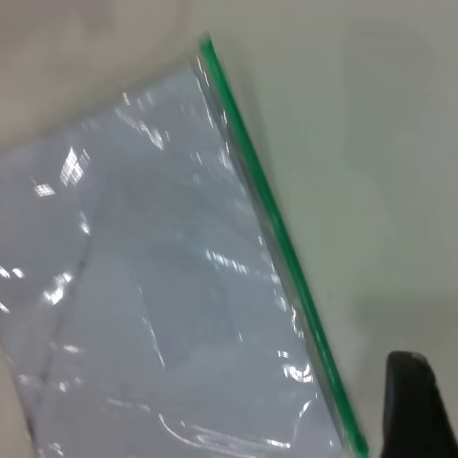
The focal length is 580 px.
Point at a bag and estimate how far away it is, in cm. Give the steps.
Pixel: (159, 286)
Opposite edges: (5, 352), (292, 245)
Size in the image = √((292 − 5)² + (352 − 245)²) = 306 px
Real size ≈ 23.6 cm
Distance from the camera = focal length × real size ÷ size in the image = 580 × 23.6 ÷ 306 = 44.7 cm
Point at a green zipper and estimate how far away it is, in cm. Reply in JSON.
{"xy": [274, 229], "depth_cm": 44.6}
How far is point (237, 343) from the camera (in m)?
0.44
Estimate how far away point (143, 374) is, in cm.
44.2
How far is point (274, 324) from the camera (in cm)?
43.9
